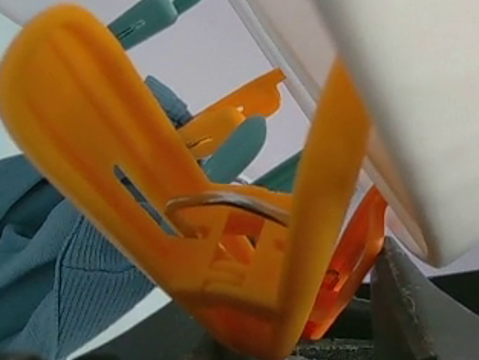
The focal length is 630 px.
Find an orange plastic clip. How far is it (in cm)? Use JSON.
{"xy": [250, 255], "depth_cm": 8.9}
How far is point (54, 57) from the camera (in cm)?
7.6
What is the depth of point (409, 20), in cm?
6.4
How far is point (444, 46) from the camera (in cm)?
6.9
